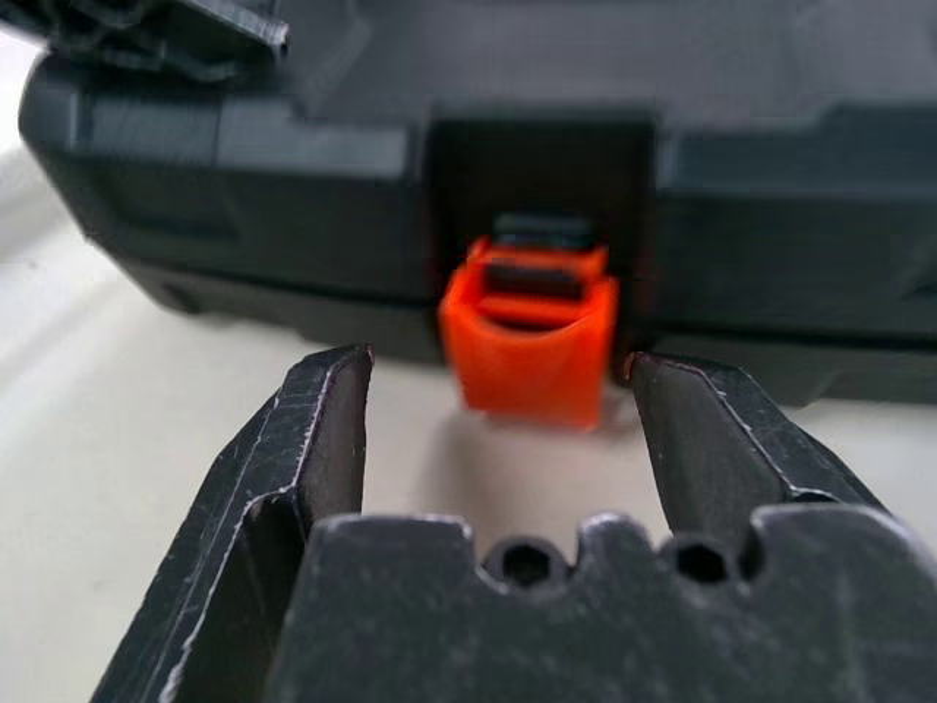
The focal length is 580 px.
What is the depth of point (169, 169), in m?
0.104
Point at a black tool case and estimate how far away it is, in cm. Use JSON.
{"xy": [743, 147], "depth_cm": 7.7}
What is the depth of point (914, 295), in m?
0.083
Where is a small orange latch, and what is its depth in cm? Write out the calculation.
Position in the image: (529, 337)
Opposite edges: (440, 314), (609, 341)
Apparent span = sqrt((609 - 440)^2 + (341 - 314)^2) = 171 px
True span ≈ 2.9 cm
Depth = focal length * true span / apparent span = 580 * 2.9 / 171 = 9.8 cm
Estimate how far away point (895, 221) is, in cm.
7.5
